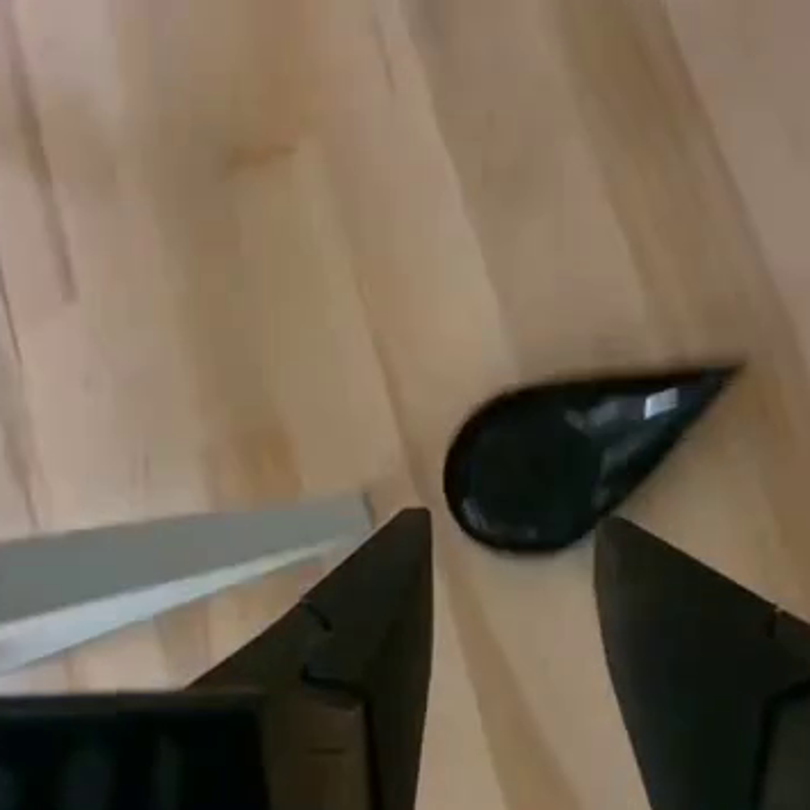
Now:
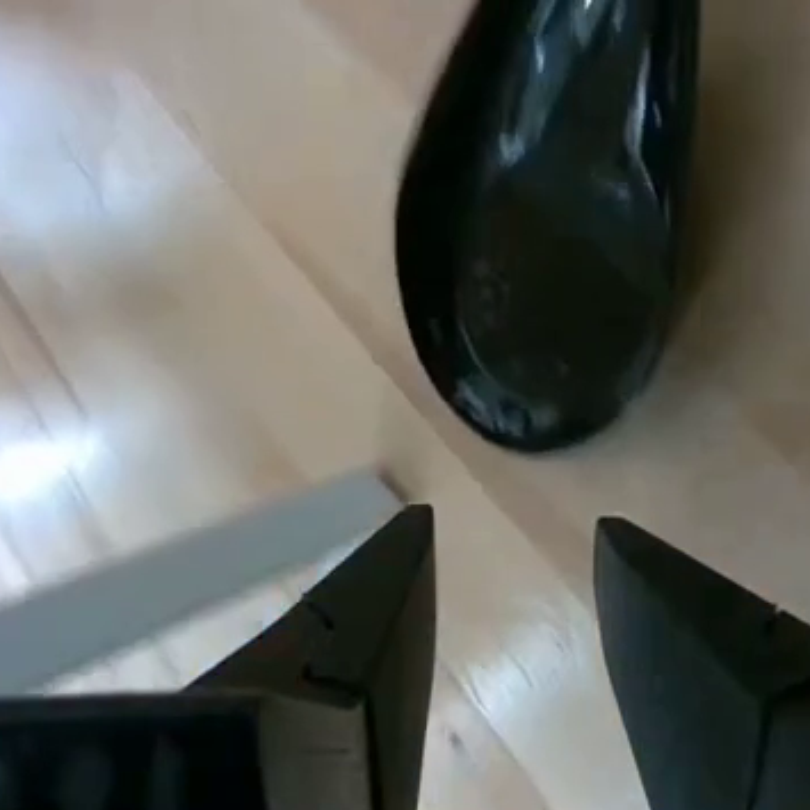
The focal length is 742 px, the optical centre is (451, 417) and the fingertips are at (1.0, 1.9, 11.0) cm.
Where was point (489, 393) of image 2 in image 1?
[481, 510]
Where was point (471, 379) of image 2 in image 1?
[473, 502]
